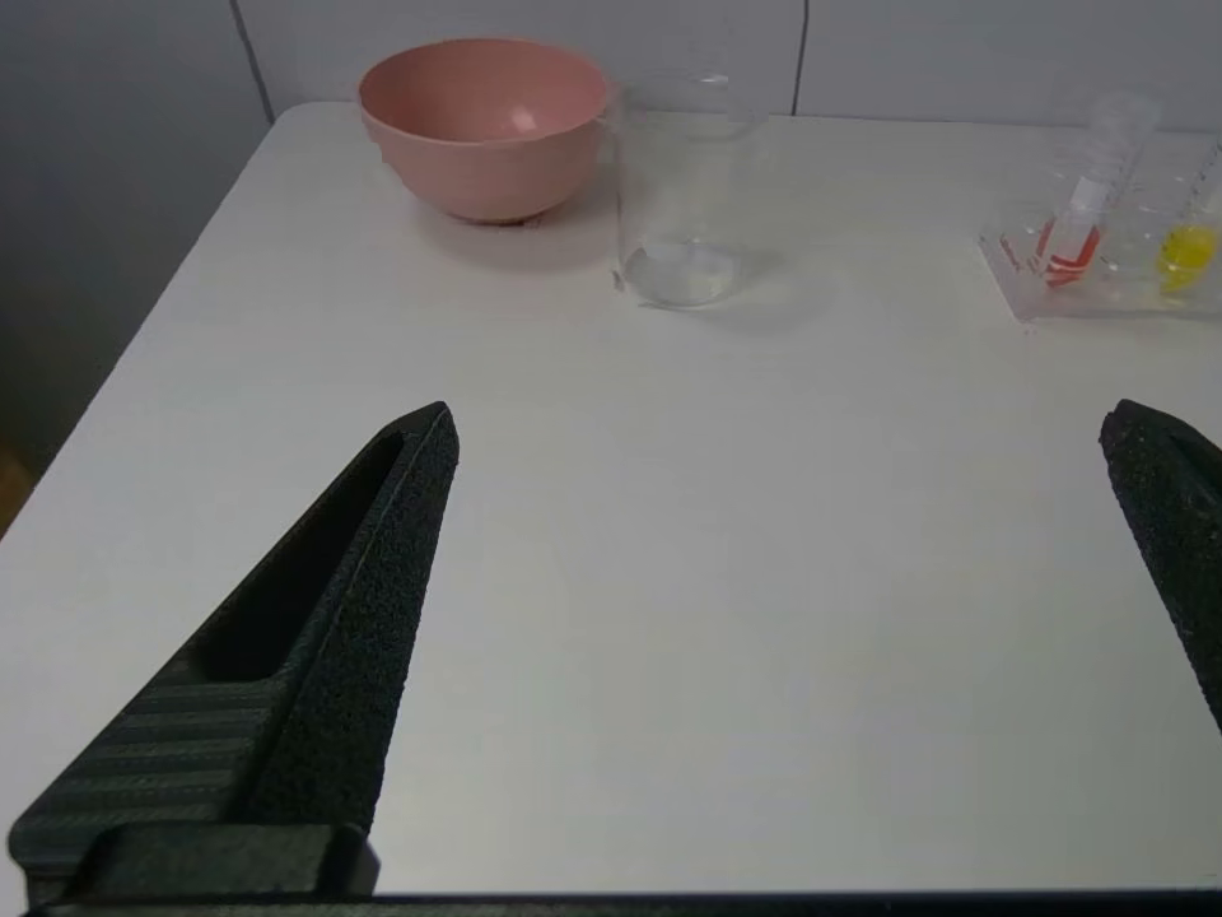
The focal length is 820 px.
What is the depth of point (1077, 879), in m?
0.280
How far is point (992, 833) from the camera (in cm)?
28.8
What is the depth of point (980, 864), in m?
0.281
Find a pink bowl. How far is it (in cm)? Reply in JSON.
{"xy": [481, 106], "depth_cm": 54.1}
